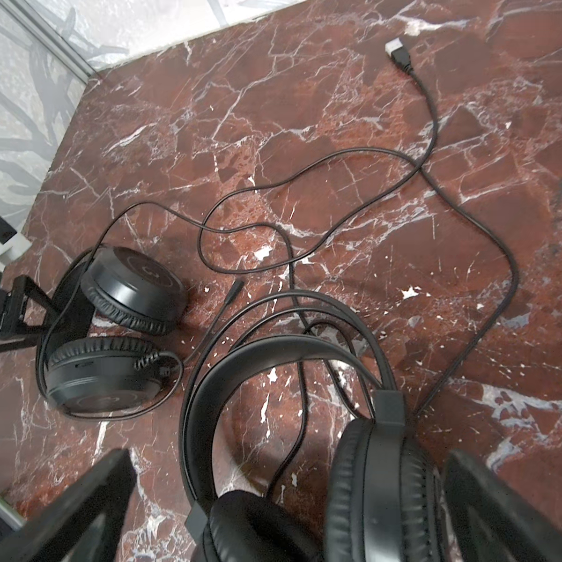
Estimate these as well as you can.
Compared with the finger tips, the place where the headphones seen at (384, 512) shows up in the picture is lower.
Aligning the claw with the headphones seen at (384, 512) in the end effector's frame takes 4.8 cm to the right and 6.7 cm down.
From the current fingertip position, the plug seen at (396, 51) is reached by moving 12.9 cm to the right, 14.4 cm up and 35.4 cm forward.
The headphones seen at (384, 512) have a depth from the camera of 14.7 cm.
